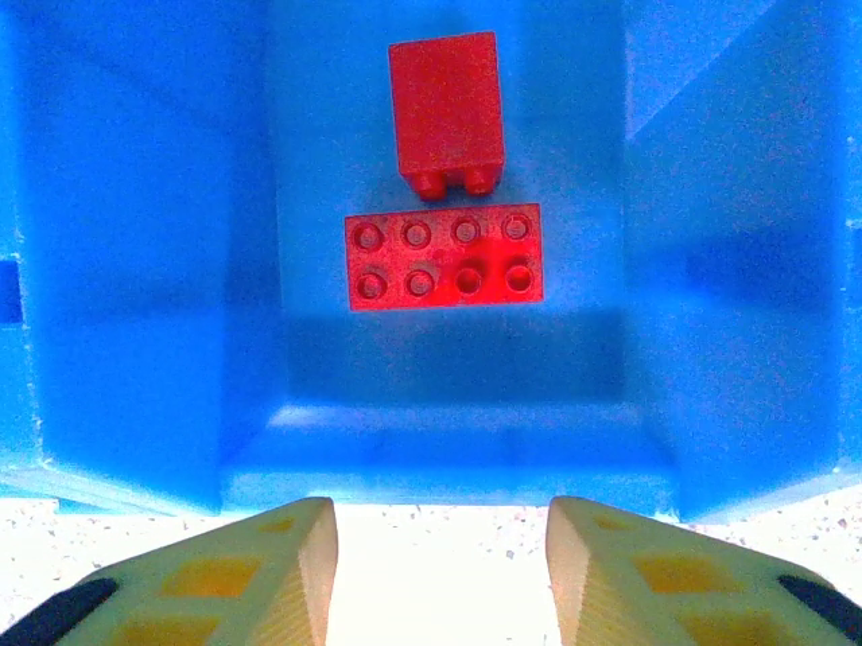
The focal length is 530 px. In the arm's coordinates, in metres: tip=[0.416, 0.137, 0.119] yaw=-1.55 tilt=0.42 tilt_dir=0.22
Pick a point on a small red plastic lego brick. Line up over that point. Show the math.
Small red plastic lego brick: at (445, 77)
Spot straight below the gripper: (460, 427)
Error right in the image ≈ -0.003 m
Error up in the image ≈ 0.105 m
Image right, in the arm's axes = (cos(yaw), sin(yaw)) = (cos(-1.55), sin(-1.55)) = (0.021, -1.000)
Image up, in the arm's axes = (-sin(yaw), cos(yaw)) = (1.000, 0.021)
Move = error right × image right + error up × image up = -0.003 × (0.021, -1.000) + 0.105 × (1.000, 0.021) = (0.105, 0.005) m
New position = tip + move = (0.416, 0.137) + (0.105, 0.005) = (0.521, 0.142) m
Length of the move = √(0.105² + 0.005²) = 0.105 m
Lined up already (within 0.02 m)? 0.105 ≥ 0.02, so no
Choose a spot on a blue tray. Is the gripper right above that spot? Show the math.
Blue tray: at (193, 147)
Spot straight below the gripper: (460, 427)
Error right in the image ≈ -0.069 m
Error up in the image ≈ 0.081 m
Image right, in the arm's axes = (cos(yaw), sin(yaw)) = (cos(-1.55), sin(-1.55)) = (0.021, -1.000)
Image up, in the arm's axes = (-sin(yaw), cos(yaw)) = (1.000, 0.021)
Move = error right × image right + error up × image up = -0.069 × (0.021, -1.000) + 0.081 × (1.000, 0.021) = (0.080, 0.071) m
New position = tip + move = (0.416, 0.137) + (0.080, 0.071) = (0.496, 0.208) m
Length of the move = √(0.080² + 0.071²) = 0.107 m
Lined up (within 0.02 m)? 0.107 ≥ 0.02, so no
